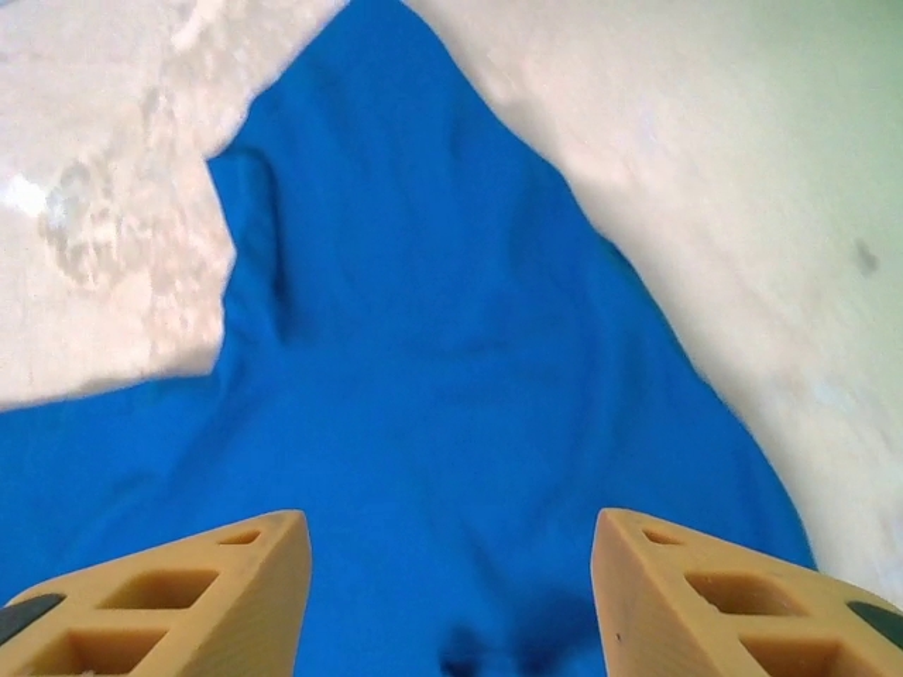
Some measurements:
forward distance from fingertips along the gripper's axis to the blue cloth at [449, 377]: 159 mm
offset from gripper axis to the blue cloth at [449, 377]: left 2 mm / down 65 mm
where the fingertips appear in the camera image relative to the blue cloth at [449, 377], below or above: below
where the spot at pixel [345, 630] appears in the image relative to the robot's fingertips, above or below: below
